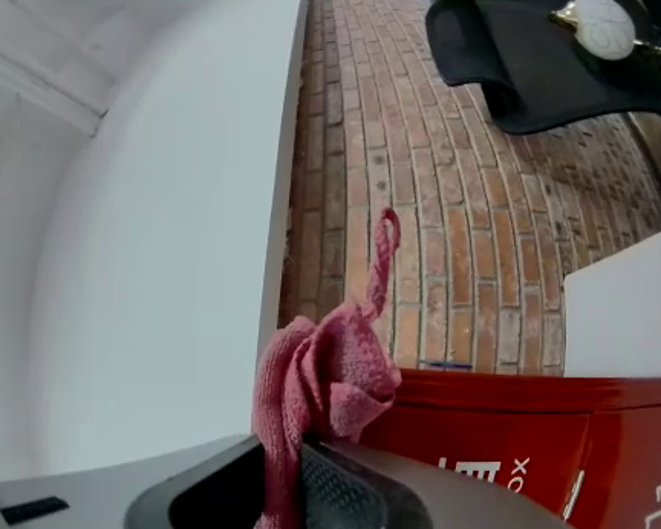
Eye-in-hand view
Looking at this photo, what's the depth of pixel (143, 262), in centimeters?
52 centimeters

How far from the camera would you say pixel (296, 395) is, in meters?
0.09 meters

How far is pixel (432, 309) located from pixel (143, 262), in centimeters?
75 centimeters

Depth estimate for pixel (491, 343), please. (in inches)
17 inches

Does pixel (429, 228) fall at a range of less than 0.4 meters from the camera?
no

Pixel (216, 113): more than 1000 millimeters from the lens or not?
no

